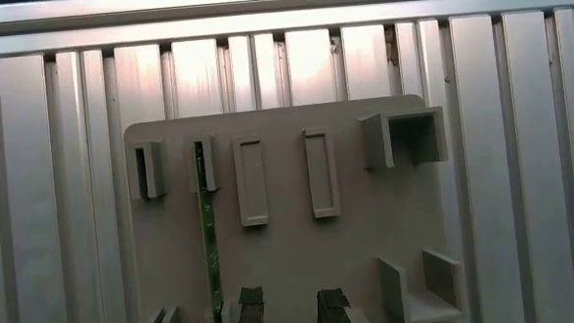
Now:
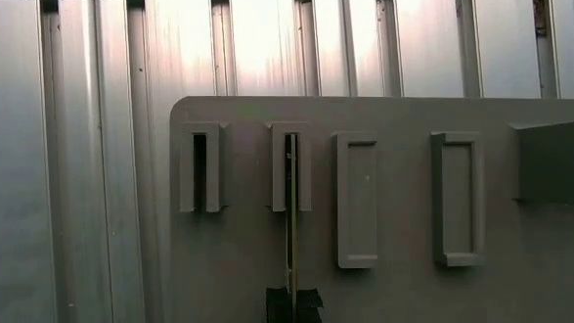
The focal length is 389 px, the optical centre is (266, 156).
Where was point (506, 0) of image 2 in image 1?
[364, 41]
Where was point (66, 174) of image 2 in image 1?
[65, 173]
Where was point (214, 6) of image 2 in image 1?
[163, 54]
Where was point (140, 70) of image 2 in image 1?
[113, 100]
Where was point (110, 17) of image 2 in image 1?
[91, 65]
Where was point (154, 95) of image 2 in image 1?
[123, 117]
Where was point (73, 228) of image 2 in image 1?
[71, 209]
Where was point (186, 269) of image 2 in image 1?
[146, 233]
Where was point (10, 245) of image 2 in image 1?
[28, 221]
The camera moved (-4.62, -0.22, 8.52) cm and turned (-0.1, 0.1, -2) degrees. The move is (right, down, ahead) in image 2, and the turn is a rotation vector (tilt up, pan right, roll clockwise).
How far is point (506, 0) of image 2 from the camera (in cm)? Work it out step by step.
Same point in image 1: (364, 41)
Lens distortion: small
Without the rotation = (364, 41) rotated by (0.1, -0.1, 2) degrees = (367, 44)
Shift in x = 367 - 506 = -139 px
Pixels from centre = 367 - 266 = 101 px
Depth = (focal length · move right - pixels from centre · move ahead) / shift = (389 · (-4.62) - 101 · 8.52) / (-139) = (-1797.18 - 860.52) / (-139) = -2657.7 / (-139) = 19.1 cm
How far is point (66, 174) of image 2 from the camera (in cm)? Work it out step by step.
Same point in image 1: (65, 173)
Lens distortion: small
Without the rotation = (65, 173) rotated by (0.1, -0.1, 2) degrees = (64, 165)
Shift in y = 165 - 174 = -9 px, too small to triangulate
Estimated depth ≈ 17.9 cm
